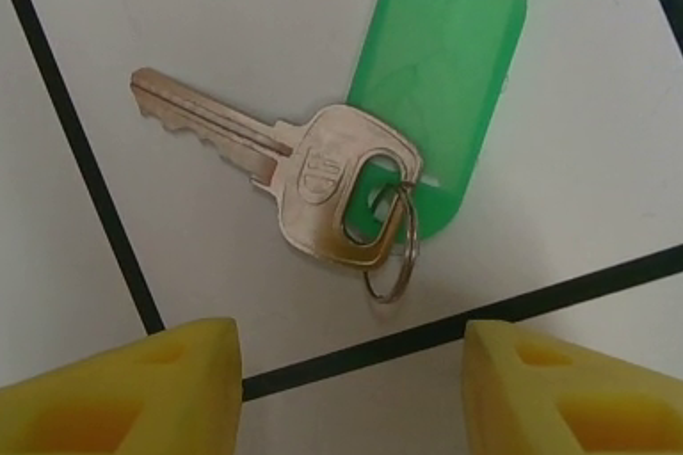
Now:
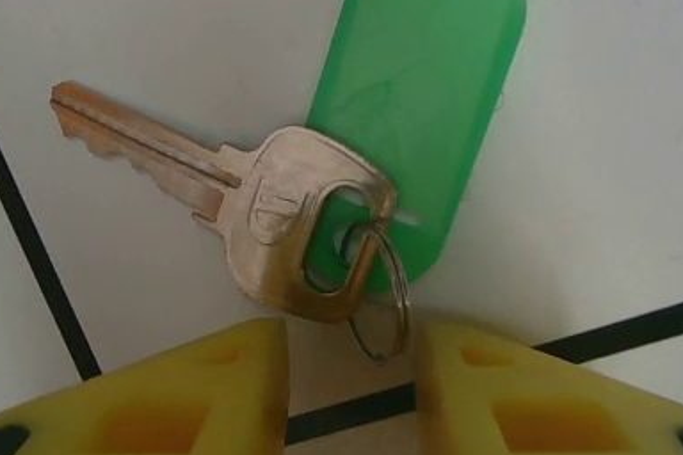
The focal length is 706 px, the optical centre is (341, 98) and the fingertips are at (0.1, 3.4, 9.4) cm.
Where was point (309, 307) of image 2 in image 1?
[348, 257]
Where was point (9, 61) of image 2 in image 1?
[94, 51]
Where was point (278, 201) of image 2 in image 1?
[324, 167]
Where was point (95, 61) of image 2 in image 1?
[168, 50]
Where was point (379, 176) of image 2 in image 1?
[408, 146]
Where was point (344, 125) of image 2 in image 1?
[378, 102]
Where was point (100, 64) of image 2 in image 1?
[172, 53]
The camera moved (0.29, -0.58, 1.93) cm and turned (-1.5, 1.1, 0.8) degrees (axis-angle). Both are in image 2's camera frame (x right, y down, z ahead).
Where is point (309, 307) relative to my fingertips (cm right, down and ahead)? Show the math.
In image 1: (348, 257)
Lens distortion: small
Without the rotation = (348, 257) rotated by (1.5, -1.1, -0.8) degrees = (337, 238)
Shift in y = 238 - 307 = -69 px
Pixels from centre = 238 - 98 = 140 px
Depth = (focal length * move down - pixels from centre * move ahead) / shift = (706 * (-0.58) - 140 * 1.93) / (-69) = (-409.48 - 270.2) / (-69) = -679.68 / (-69) = 9.9 cm
Right of the camera = (x - centre x) * depth / focal length = (309 - 341) * 9.9 / 706 = -0.4 cm
Down from the camera = (y - centre y) * depth / focal length = (307 - 98) * 9.9 / 706 = 2.9 cm
From the fingertips = (right, down, depth) - fingertips = (-0.4, 2.9, 9.9) - (0.1, 3.4, 9.4) = (-0.5, -0.5, 0.5) cm
Between the fingers? maybe
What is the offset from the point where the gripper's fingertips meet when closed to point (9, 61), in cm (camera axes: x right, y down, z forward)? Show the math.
In image 1: (94, 51)
Lens distortion: small
Without the rotation = (94, 51) rotated by (1.5, -1.1, -0.8) degrees = (77, 36)
Shift in x = 77 - 9 = 68 px
Pixels from centre = 77 - 341 = -264 px
Depth = (focal length * move right - pixels from centre * move ahead) / shift = (706 * 0.29 - (-264) * 1.93) / 68 = (204.74 - (-509.52)) / 68 = 714.26 / 68 = 10.5 cm
Right of the camera = (x - centre x) * depth / focal length = (9 - 341) * 10.5 / 706 = -4.9 cm
Down from the camera = (y - centre y) * depth / focal length = (61 - 98) * 10.5 / 706 = -0.6 cm
From the fingertips = (right, down, depth) - fingertips = (-4.9, -0.6, 10.5) - (0.1, 3.4, 9.4) = (-5.0, -4.0, 1.1) cm
Between the fingers? no
